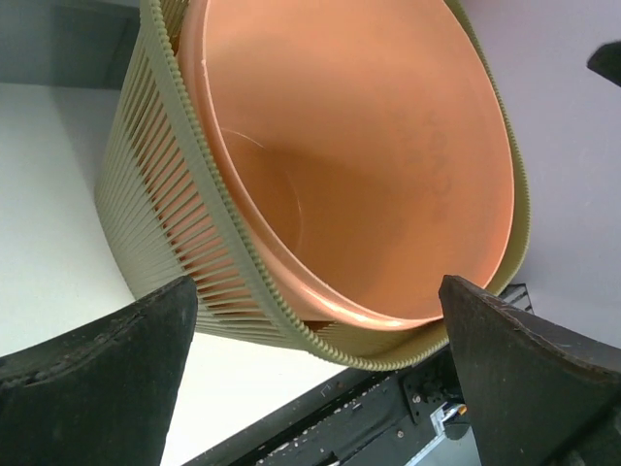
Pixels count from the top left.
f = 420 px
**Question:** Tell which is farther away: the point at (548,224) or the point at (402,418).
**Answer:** The point at (548,224), by depth.

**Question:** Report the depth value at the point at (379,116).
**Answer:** Looks like 37.1 cm.

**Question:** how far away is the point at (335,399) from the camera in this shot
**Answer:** Around 53.7 cm.

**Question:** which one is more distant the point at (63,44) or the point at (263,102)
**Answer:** The point at (263,102) is more distant.

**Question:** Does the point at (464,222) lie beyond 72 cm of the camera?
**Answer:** No.

